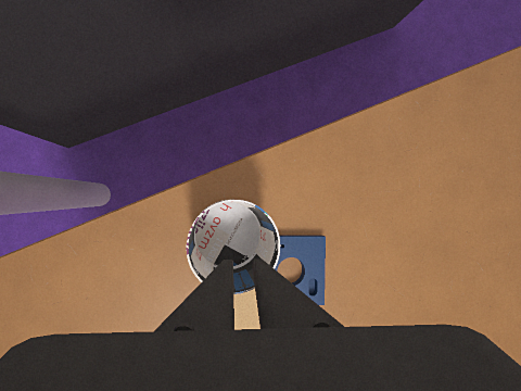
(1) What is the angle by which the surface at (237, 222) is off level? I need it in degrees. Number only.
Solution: 0
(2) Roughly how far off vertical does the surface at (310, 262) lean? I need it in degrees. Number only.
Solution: 90
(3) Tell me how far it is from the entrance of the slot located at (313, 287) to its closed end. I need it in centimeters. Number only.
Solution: 1
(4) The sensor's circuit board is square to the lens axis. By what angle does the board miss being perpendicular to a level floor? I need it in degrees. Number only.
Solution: 79
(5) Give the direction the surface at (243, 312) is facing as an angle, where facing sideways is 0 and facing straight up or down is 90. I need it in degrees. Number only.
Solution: 90
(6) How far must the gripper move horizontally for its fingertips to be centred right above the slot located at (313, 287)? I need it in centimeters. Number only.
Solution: 14
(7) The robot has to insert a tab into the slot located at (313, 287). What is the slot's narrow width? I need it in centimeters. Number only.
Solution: 1
